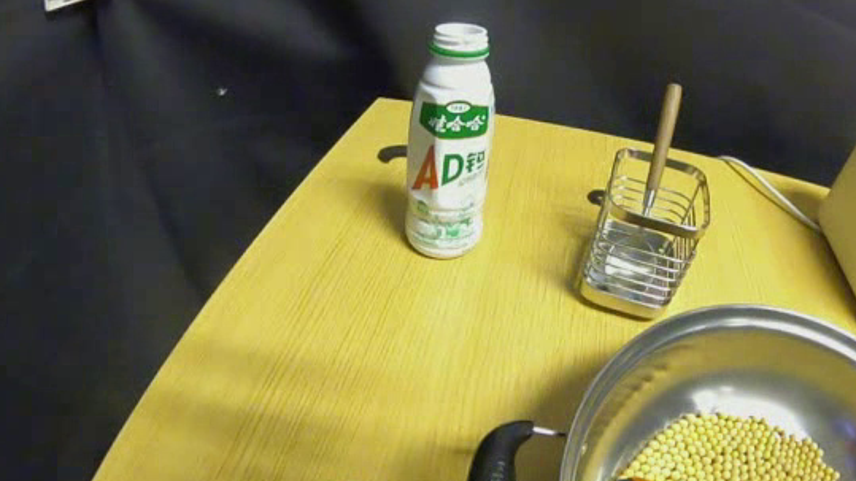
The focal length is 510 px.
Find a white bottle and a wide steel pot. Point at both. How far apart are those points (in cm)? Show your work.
White bottle: at (458, 94), depth ≈ 32.3 cm
Wide steel pot: at (732, 359), depth ≈ 30.3 cm
Gap in the image plane ≈ 27.0 cm
Depth gap = 32.3 - 30.3 = 2.0 cm
Distance = √(gap in the image plane² + depth gap²) = √(27.0² + 2.0²) = 27.1 cm
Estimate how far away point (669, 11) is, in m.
0.567
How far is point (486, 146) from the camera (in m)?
0.360
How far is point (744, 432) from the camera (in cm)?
29.5
